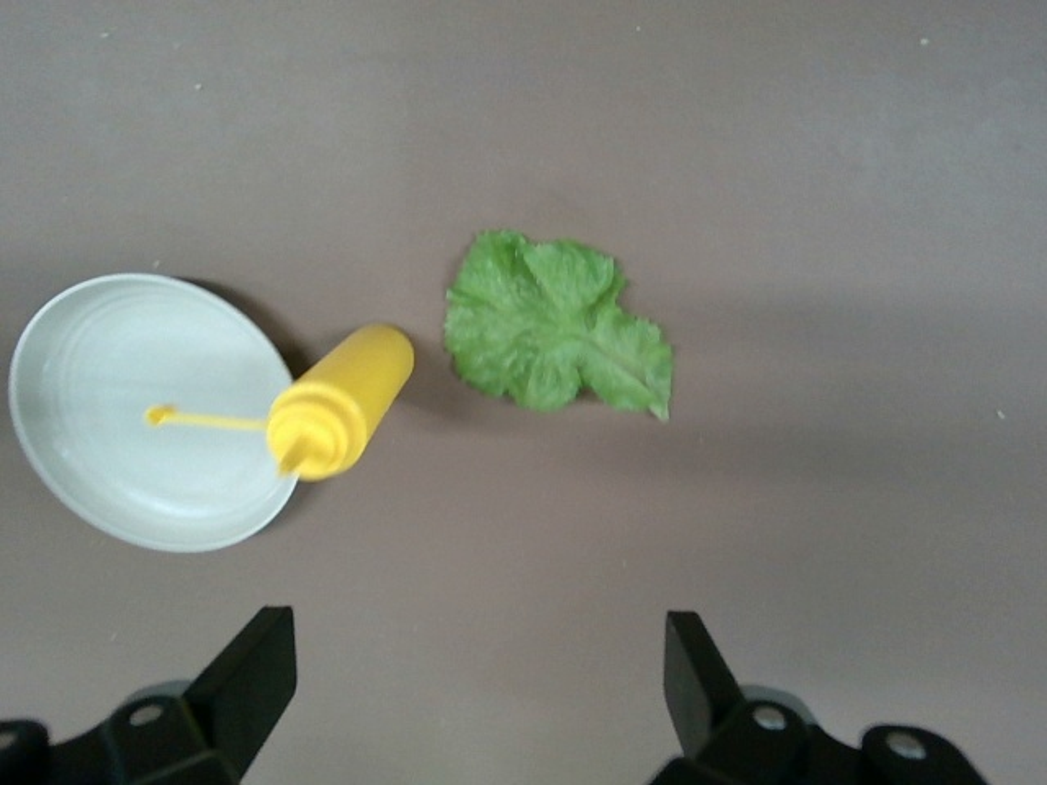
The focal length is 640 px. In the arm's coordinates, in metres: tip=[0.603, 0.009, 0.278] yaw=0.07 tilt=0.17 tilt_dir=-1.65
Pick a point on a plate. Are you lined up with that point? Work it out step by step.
Plate: at (125, 344)
Going straight down, the gripper lands at: (517, 372)
Error right in the image ≈ -0.265 m
Error up in the image ≈ 0.019 m
Image right, in the arm's axes = (cos(yaw), sin(yaw)) = (cos(0.07), sin(0.07)) = (0.998, 0.070)
Image up, in the arm's axes = (-sin(yaw), cos(yaw)) = (-0.070, 0.998)
Move = error right * image right + error up * image up = -0.265 * (0.998, 0.070) + 0.019 * (-0.070, 0.998) = (-0.266, 0.000) m
Target = tip + move = (0.603, 0.009) + (-0.266, 0.000) = (0.337, 0.009) m
Length of the move = sqrt((-0.266)^2 + 0.000^2) = 0.266 m
Lined up (within 0.02 m)? 0.266 >= 0.02, so no
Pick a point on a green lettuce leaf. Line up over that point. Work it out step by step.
Green lettuce leaf: at (540, 331)
Going straight down, the gripper lands at: (517, 372)
Error right in the image ≈ 0.016 m
Error up in the image ≈ 0.028 m
Image right, in the arm's axes = (cos(yaw), sin(yaw)) = (cos(0.07), sin(0.07)) = (0.998, 0.070)
Image up, in the arm's axes = (-sin(yaw), cos(yaw)) = (-0.070, 0.998)
Move = error right * image right + error up * image up = 0.016 * (0.998, 0.070) + 0.028 * (-0.070, 0.998) = (0.014, 0.029) m
Target = tip + move = (0.603, 0.009) + (0.014, 0.029) = (0.617, 0.038) m
Length of the move = sqrt(0.014^2 + 0.029^2) = 0.032 m
Lined up before moving (within 0.02 m)? 0.032 >= 0.02, so no
